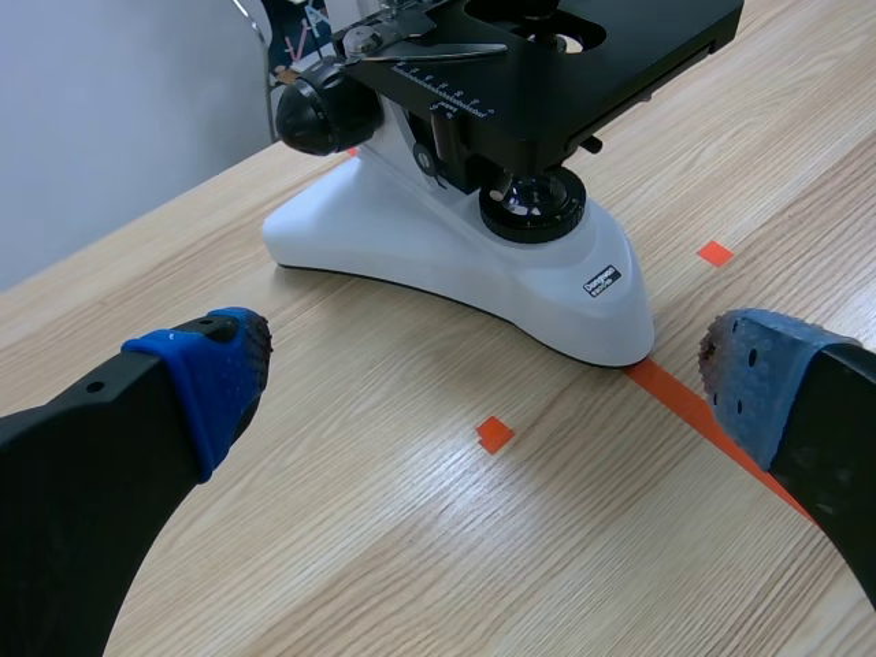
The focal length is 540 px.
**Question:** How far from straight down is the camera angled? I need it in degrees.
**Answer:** 37 degrees

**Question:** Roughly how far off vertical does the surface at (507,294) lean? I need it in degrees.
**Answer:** 10 degrees

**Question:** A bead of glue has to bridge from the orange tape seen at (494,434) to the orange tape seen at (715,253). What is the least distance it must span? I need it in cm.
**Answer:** 19.4 centimeters

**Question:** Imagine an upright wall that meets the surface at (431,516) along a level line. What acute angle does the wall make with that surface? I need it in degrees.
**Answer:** 90 degrees

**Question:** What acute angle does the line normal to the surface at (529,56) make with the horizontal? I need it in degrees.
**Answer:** 85 degrees

